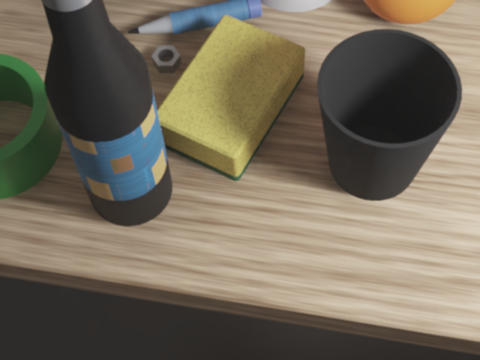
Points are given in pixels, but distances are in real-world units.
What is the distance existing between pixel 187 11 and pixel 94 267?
0.711 feet

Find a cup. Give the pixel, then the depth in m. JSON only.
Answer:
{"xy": [385, 108], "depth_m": 0.600}

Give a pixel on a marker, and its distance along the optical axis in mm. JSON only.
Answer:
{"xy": [201, 17], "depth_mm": 656}

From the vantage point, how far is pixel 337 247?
57.7cm

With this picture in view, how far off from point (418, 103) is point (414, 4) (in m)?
0.087

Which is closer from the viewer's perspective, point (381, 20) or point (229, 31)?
point (229, 31)

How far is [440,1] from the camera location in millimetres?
619

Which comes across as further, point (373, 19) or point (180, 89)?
point (373, 19)

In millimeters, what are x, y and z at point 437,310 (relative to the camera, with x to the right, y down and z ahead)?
(130, 86, 553)

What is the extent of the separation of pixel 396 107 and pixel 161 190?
0.176 meters

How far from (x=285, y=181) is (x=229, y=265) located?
7.6 cm

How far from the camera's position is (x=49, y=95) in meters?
0.474

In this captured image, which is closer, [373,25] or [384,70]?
[384,70]

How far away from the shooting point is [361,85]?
58.1 centimetres

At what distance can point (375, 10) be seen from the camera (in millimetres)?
641

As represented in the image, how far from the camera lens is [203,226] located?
0.588m

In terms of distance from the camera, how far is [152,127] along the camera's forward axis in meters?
0.511

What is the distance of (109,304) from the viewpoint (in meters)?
1.530

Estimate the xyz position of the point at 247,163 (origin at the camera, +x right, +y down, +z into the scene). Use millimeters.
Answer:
(5, -12, 604)
